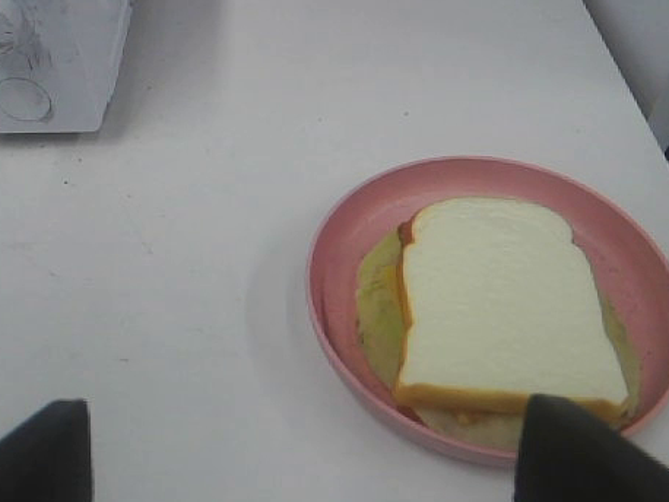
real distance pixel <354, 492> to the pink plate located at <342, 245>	14.9 cm
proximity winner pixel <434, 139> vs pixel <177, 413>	Pixel <177, 413>
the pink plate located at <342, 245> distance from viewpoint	44.4 cm
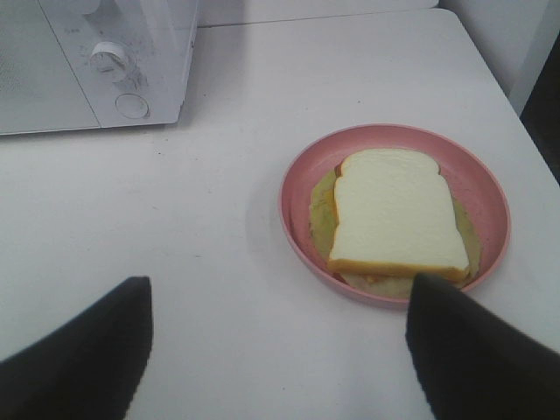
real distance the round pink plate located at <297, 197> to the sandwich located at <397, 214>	10.6 cm
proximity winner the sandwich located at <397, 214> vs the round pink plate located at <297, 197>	The sandwich
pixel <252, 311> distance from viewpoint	37.1 cm
